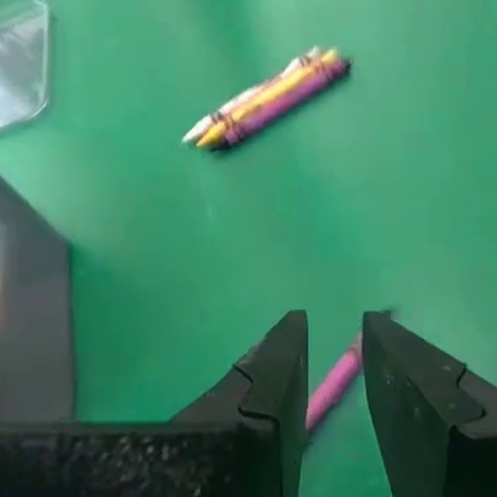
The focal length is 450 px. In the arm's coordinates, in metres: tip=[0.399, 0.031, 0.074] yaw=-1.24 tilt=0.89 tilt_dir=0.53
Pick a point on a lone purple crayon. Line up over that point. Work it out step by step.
Lone purple crayon: at (333, 384)
Spot straight below the gripper: (369, 395)
Error right in the picture ≈ -0.013 m
Error up in the picture ≈ 0.003 m
Picture right, in the arm's axes = (cos(yaw), sin(yaw)) = (cos(-1.24), sin(-1.24)) = (0.325, -0.946)
Picture up, in the arm's axes = (-sin(yaw), cos(yaw)) = (0.946, 0.325)
Move = error right · picture right + error up · picture up = -0.013 · (0.325, -0.946) + 0.003 · (0.946, 0.325) = (-0.001, 0.013) m
Goal = tip + move = (0.399, 0.031) + (-0.001, 0.013) = (0.398, 0.044) m
Distance to move = √((-0.001)² + 0.013²) = 0.013 m
Lined up before moving (within 0.02 m)? 0.013 < 0.02, so yes
